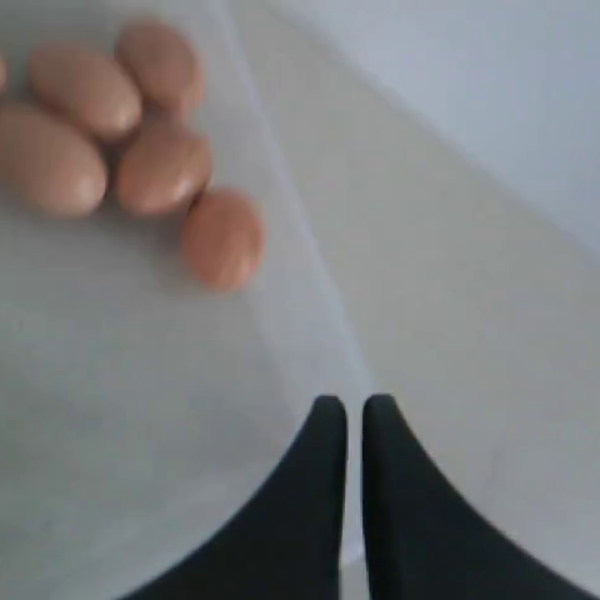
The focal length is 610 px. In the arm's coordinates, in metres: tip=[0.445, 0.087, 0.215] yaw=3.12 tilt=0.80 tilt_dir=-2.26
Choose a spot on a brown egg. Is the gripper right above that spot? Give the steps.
Brown egg: pixel (36, 155)
Where the gripper would land: (106, 427)
Gap right in the picture ≈ -0.050 m
Gap up in the picture ≈ 0.117 m
Picture right, in the arm's axes = (cos(yaw), sin(yaw)) = (cos(3.12), sin(3.12)) = (-1.000, 0.022)
Picture up, in the arm's axes = (-sin(yaw), cos(yaw)) = (-0.022, -1.000)
Move = gap right × picture right + gap up × picture up = -0.050 × (-1.000, 0.022) + 0.117 × (-0.022, -1.000) = (0.047, -0.118) m
New position = tip + move = (0.445, 0.087) + (0.047, -0.118) = (0.492, -0.031) m
Length of the move = √(0.047² + (-0.118)²) = 0.127 m
Lined up (within 0.02 m)? 0.127 ≥ 0.02, so no
